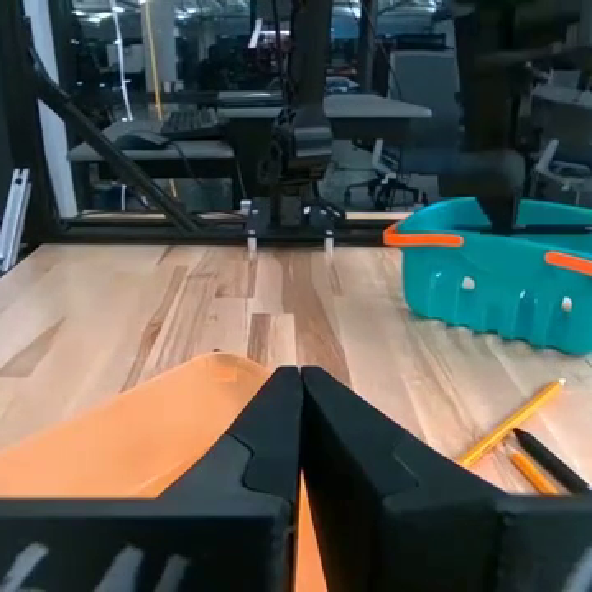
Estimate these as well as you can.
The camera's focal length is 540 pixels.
Q: Sweeping your eyes across from the right edge, would the orange pencil @ (x=551, y=388) be seen before or after the midpoint?
A: before
Q: If someone accidentally deleted half the image and the dark pen @ (x=563, y=474) vanished, which half went, left or right?
A: right
Q: Should a rope on the dark pen @ (x=563, y=474) be pulled leftwards to centre it in the frame?
A: yes
